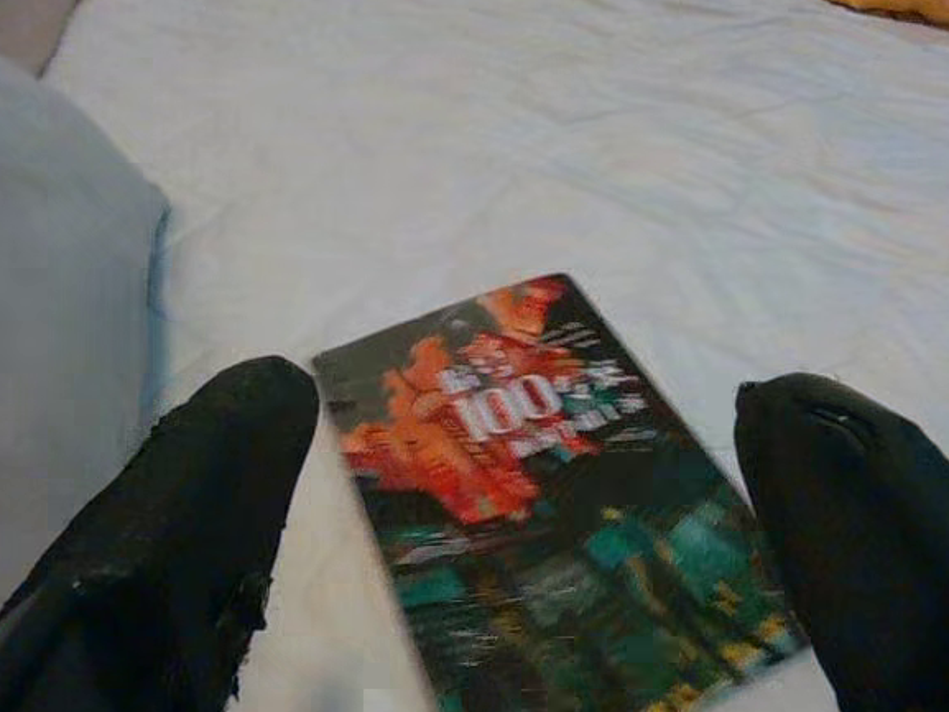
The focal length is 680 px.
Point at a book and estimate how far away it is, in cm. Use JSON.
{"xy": [587, 592], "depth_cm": 27.1}
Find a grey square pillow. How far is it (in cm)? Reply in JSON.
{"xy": [50, 216], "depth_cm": 28.4}
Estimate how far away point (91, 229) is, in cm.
31.0
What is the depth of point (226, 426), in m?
0.08
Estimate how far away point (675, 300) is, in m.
0.40
